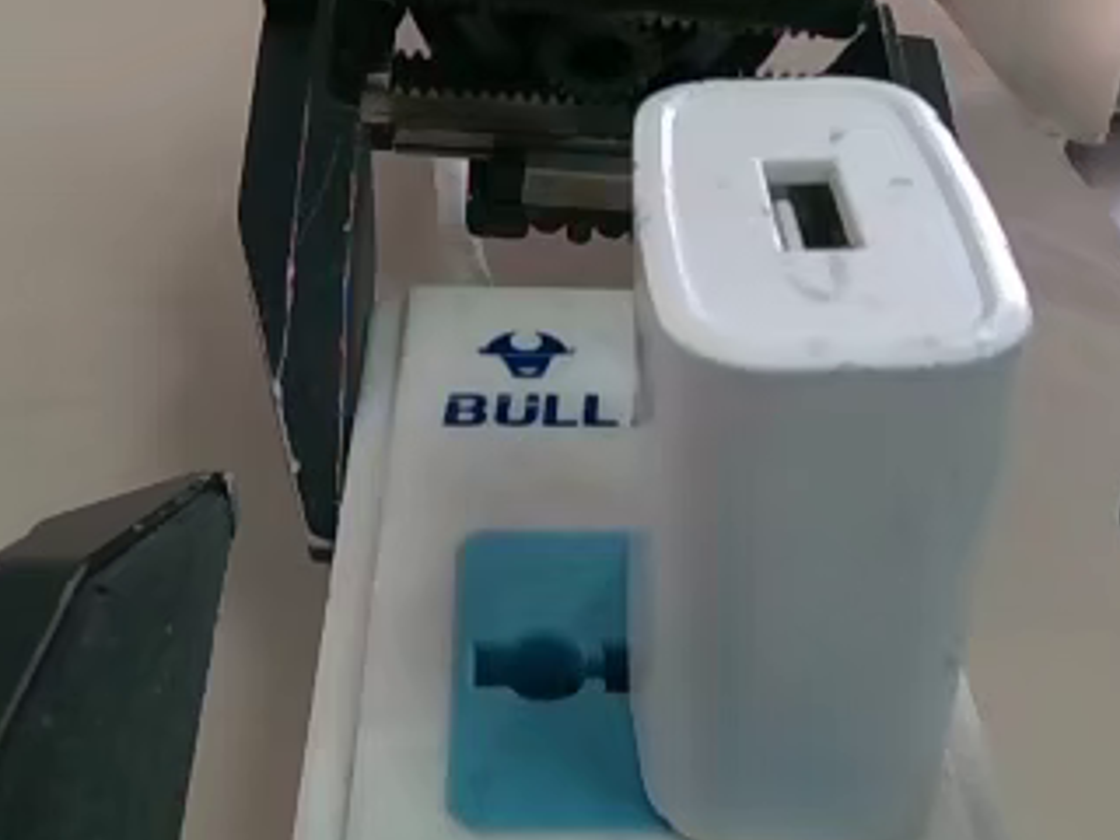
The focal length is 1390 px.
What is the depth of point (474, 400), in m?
0.153
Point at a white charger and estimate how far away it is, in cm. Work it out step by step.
Position in the image: (834, 309)
Endpoints: (646, 462), (1000, 465)
Span in the image = √((1000 - 646)² + (465 - 462)²) = 354 px
Real span ≈ 2.3 cm
Depth = focal length · real span / span in the image = 1390 · 2.3 / 354 = 9.0 cm
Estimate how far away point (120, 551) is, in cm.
8.2
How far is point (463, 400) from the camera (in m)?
0.153
